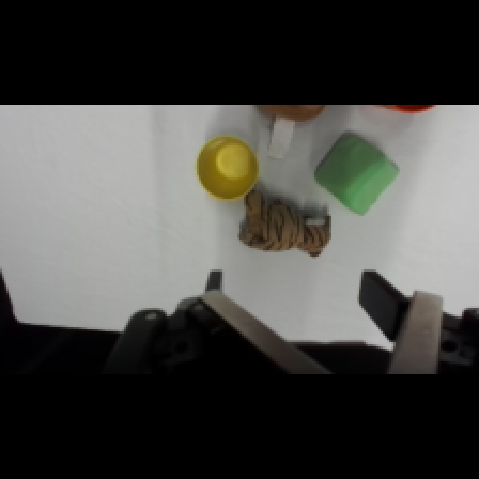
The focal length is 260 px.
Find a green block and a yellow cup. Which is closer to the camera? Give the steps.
Green block: pixel (356, 172), depth ≈ 34.0 cm
Yellow cup: pixel (227, 167), depth ≈ 39.2 cm
Depths: 34.0 < 39.2
Answer: green block
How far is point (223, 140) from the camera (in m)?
0.332
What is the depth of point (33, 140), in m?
0.405
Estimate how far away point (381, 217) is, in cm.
40.1
